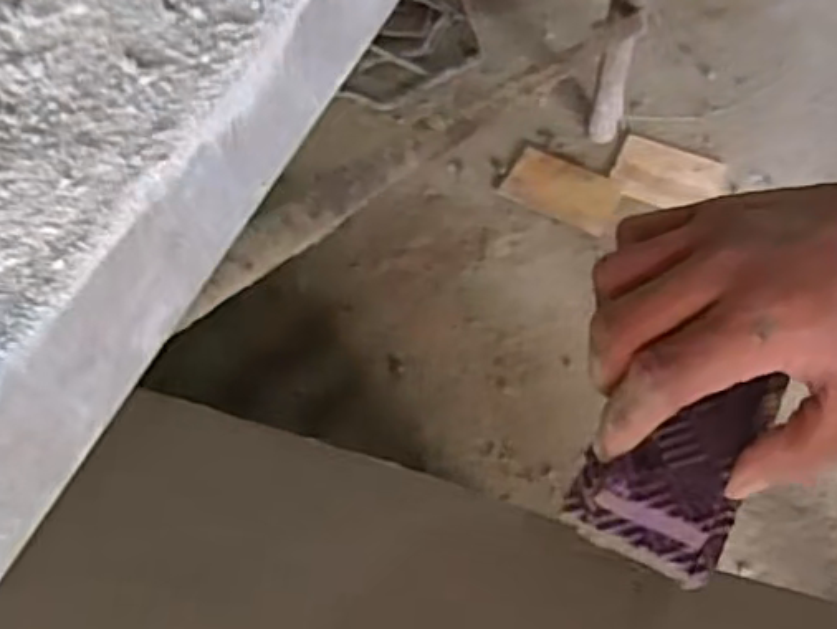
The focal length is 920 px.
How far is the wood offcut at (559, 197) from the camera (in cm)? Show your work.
Opposite edges: (505, 175), (615, 222)
Real size: about 17.4 cm
Apparent size = sqrt((615 - 505)^2 + (222 - 175)^2) = 120 px
Depth = focal length * real size / apparent size = 920 * 17.4 / 120 = 133.4 cm
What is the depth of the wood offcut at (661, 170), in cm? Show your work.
Opposite edges: (616, 156), (727, 193)
Real size: about 17.3 cm
Apparent size = sqrt((727 - 616)^2 + (193 - 156)^2) = 117 px
Depth = focal length * real size / apparent size = 920 * 17.3 / 117 = 136.0 cm
